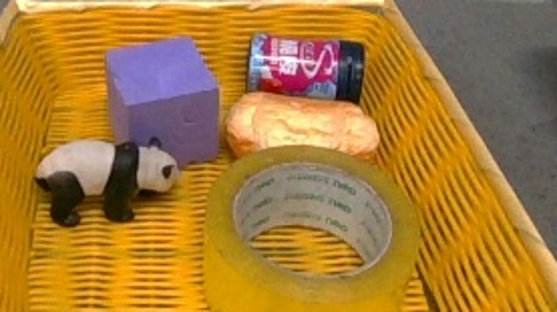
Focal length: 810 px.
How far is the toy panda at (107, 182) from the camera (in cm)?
48.8
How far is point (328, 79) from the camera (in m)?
0.536
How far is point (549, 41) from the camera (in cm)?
67.9
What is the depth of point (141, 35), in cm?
57.9
